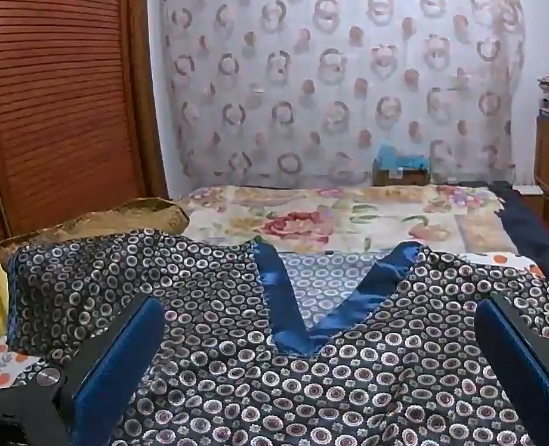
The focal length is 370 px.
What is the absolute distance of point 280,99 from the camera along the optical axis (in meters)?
2.173

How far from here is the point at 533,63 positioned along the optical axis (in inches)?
65.08

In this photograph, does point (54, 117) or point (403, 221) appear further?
point (403, 221)

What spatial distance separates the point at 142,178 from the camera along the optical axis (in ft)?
4.972

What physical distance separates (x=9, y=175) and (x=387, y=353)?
102.1cm

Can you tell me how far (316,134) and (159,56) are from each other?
1196mm

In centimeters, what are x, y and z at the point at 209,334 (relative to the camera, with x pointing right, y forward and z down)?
(-6.9, 37.4, 11.6)

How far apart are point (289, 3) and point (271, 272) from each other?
1.999 meters

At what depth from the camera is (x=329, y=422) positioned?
255mm

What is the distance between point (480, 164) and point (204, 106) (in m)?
1.779

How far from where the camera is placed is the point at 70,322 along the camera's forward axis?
1.220ft

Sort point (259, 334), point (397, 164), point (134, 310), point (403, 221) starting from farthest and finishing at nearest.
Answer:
1. point (397, 164)
2. point (403, 221)
3. point (259, 334)
4. point (134, 310)

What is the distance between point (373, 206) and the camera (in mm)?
1389

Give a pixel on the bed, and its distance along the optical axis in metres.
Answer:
[352,216], 1.338 metres

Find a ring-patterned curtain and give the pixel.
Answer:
(341,67)

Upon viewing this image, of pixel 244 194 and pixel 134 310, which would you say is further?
pixel 244 194

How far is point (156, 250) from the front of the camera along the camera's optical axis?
50.2cm

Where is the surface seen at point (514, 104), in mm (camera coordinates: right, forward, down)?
(1416, 1785, -693)

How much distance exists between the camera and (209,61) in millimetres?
2186
